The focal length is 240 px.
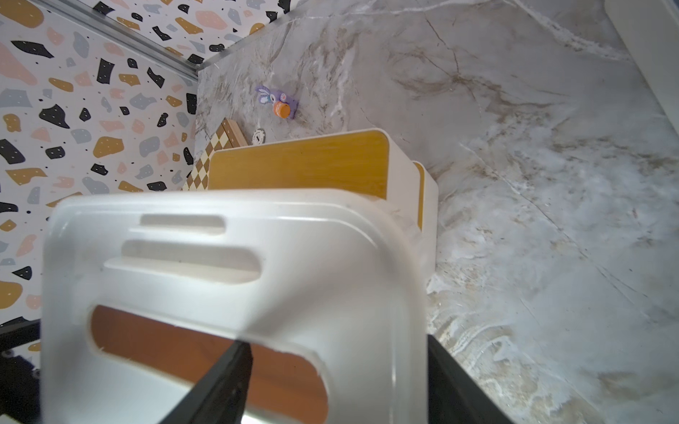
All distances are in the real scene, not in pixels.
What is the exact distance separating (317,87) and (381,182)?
344 mm

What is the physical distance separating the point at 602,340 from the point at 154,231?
0.37 metres

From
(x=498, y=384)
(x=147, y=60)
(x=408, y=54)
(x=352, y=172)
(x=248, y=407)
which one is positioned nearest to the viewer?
(x=248, y=407)

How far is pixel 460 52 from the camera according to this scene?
1.033 feet

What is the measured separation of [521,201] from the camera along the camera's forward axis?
273mm

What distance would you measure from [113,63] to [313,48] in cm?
50.1

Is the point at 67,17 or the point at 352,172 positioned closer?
the point at 352,172

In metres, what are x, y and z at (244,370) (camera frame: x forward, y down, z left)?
(0.089, 0.055, 0.035)

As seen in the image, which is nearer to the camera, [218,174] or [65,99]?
[218,174]

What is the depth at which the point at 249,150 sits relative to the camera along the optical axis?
231 millimetres

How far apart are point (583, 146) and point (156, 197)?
36.1 centimetres

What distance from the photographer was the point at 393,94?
360mm

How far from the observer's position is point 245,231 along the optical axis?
0.09 m

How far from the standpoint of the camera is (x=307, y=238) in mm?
79

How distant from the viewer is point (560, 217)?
25.6cm

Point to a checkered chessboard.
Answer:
(207,160)

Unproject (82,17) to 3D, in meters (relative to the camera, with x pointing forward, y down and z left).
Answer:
(0.505, -0.388, 0.551)

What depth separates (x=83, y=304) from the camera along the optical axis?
0.12 meters
